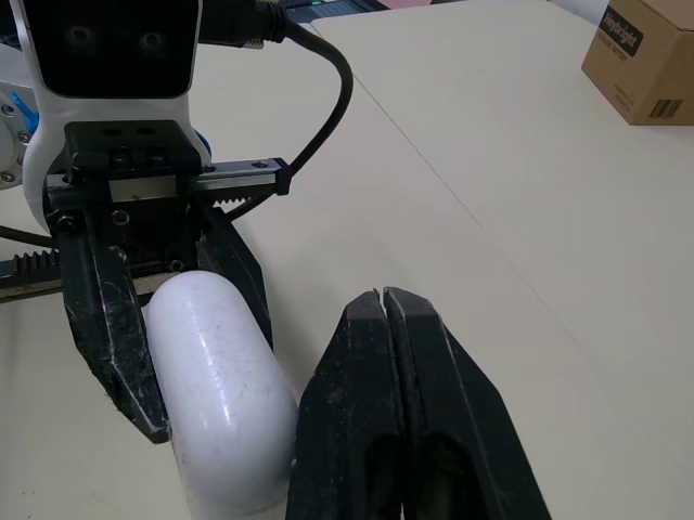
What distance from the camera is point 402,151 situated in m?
0.406

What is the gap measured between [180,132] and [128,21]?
37 millimetres

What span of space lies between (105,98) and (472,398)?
0.439 feet

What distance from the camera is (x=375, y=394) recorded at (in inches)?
2.38

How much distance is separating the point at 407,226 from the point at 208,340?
0.879 feet

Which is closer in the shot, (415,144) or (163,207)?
(163,207)

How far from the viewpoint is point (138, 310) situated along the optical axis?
0.315 feet

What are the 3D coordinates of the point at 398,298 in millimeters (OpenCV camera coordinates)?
(11, 7, 88)

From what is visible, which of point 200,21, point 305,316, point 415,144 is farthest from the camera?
point 415,144

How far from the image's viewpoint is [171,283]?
9.2 cm

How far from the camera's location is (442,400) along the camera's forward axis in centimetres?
6.1

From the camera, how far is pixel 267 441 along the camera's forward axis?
0.211 ft

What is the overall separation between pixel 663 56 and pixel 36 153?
1.690 ft

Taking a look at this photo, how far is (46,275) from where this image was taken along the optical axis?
13.4 cm

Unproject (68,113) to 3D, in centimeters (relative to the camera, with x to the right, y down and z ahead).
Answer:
(-8.5, -4.6, 12.9)

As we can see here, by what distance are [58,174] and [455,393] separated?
13.1 centimetres

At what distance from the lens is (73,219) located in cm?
12.3

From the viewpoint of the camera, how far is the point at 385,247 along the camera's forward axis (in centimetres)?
31.5

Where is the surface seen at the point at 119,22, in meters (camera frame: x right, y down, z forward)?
(-0.060, -0.063, 0.110)

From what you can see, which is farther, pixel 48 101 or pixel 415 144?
pixel 415 144

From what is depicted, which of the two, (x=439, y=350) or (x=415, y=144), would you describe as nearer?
(x=439, y=350)

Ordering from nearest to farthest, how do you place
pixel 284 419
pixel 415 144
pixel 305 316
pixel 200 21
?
pixel 284 419 → pixel 200 21 → pixel 305 316 → pixel 415 144

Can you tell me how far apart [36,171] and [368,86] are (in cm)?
41.1
